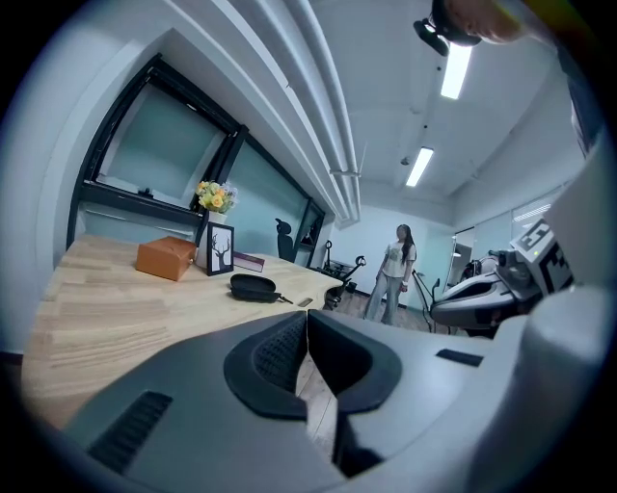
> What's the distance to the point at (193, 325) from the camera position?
Roughly 22.3 centimeters
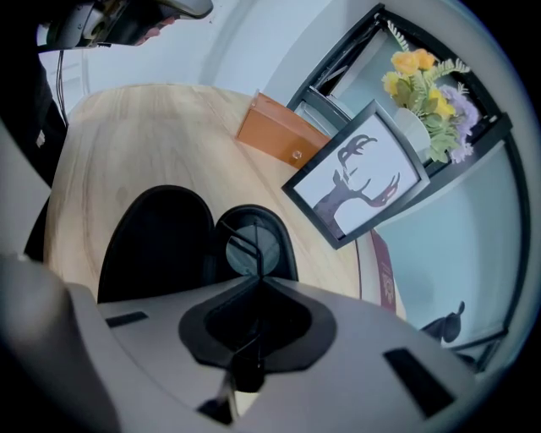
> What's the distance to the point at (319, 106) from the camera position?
Roughly 63.8 centimeters
